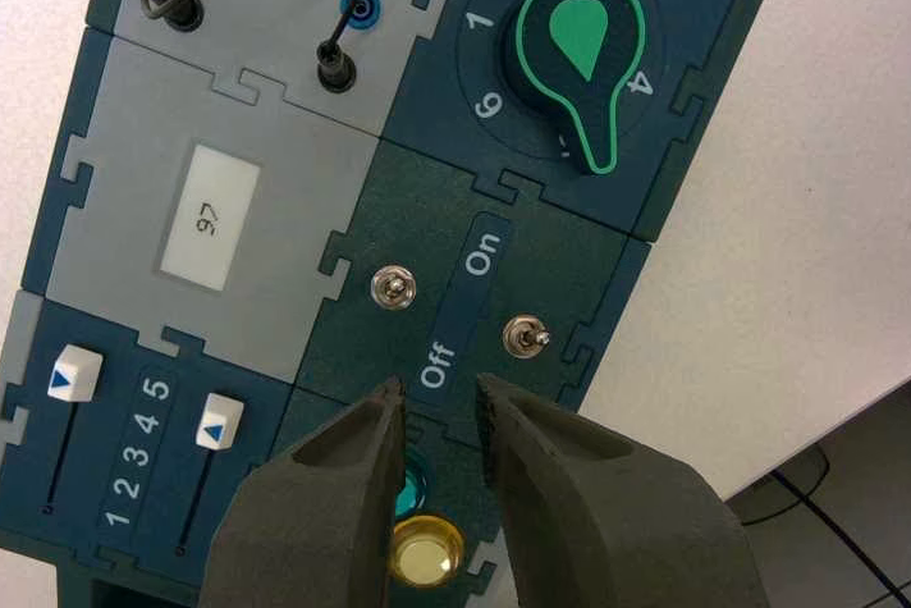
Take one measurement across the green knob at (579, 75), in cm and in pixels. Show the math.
Actual size ≈ 4.0 cm
Edge pixels: (504, 57), (624, 86)
Size in pixels = sqrt((624 - 504)^2 + (86 - 57)^2) = 123 px
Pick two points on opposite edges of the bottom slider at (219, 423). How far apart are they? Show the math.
Actual size ≈ 1.9 cm
Edge pixels: (211, 450), (227, 397)
Size in pixels = sqrt((227 - 211)^2 + (450 - 397)^2) = 55 px
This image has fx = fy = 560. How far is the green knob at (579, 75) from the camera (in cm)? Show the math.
Depth = focal length * actual size / size in pixels = 560 * 4.0 / 123 = 18.2 cm
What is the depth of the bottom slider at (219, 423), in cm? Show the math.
Depth = focal length * actual size / size in pixels = 560 * 1.9 / 55 = 19.3 cm
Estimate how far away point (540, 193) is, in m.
0.202
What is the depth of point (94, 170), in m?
0.196
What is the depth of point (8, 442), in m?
0.214
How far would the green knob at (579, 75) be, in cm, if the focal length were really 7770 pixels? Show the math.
Depth = focal length * actual size / size in pixels = 7770 * 4.0 / 123 = 252.7 cm
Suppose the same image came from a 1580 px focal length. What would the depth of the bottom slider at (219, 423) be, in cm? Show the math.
Depth = focal length * actual size / size in pixels = 1580 * 1.9 / 55 = 54.6 cm
